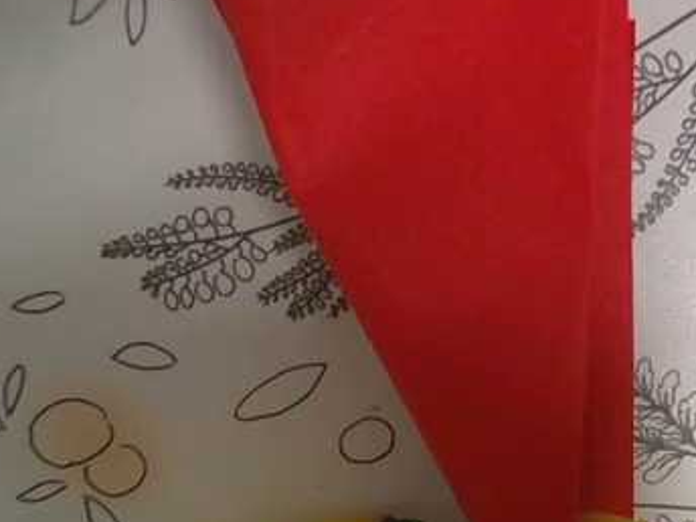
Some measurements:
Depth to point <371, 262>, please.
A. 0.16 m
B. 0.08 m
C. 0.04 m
B.
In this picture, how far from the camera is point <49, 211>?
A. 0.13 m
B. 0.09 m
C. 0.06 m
B.
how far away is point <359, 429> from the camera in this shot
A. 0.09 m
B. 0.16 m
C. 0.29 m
A.
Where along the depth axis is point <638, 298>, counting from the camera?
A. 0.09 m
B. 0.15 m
A.
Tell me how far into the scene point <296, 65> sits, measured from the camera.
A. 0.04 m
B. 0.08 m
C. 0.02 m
B.
